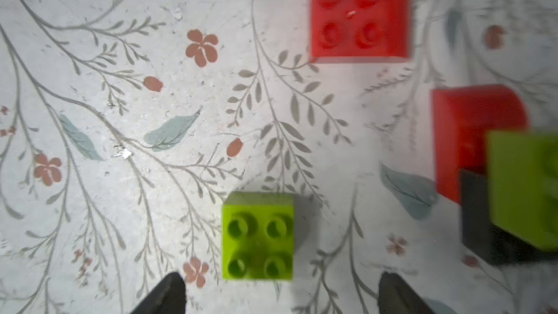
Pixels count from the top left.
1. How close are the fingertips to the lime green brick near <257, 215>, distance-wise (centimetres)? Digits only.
3.4
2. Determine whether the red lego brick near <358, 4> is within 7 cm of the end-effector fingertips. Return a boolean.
False
